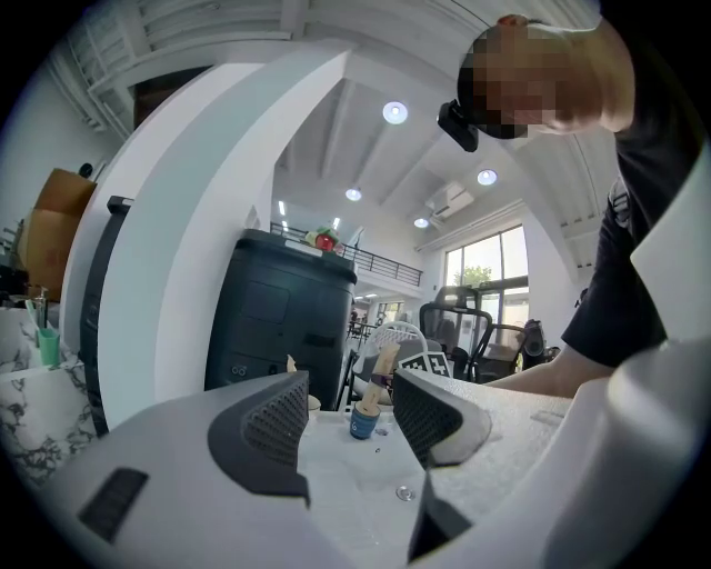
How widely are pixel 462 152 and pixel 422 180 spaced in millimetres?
1551

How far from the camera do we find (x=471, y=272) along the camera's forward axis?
16.719ft

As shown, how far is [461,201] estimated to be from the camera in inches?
177.27

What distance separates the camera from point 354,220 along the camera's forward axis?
6.191 meters

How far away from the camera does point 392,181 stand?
515.4 centimetres

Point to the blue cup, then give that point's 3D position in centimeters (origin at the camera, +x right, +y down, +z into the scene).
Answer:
(364, 422), at (2.6, 37.0, 37.7)

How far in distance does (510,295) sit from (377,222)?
17.000 ft

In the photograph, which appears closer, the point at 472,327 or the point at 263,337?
the point at 263,337

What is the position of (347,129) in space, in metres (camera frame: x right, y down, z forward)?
(-0.231, -4.526, 3.811)

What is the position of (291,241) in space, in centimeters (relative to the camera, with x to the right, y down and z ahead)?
(-20.9, -14.5, 52.3)

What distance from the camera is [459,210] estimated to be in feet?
16.551

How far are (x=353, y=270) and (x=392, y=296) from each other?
655.3 cm

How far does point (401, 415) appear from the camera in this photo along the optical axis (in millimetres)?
80

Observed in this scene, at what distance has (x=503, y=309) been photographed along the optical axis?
3.845m

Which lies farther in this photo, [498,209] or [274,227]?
[274,227]

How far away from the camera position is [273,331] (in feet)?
1.726

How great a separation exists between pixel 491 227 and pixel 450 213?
146.1 cm

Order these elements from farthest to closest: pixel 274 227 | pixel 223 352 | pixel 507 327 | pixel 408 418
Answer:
pixel 274 227
pixel 507 327
pixel 223 352
pixel 408 418
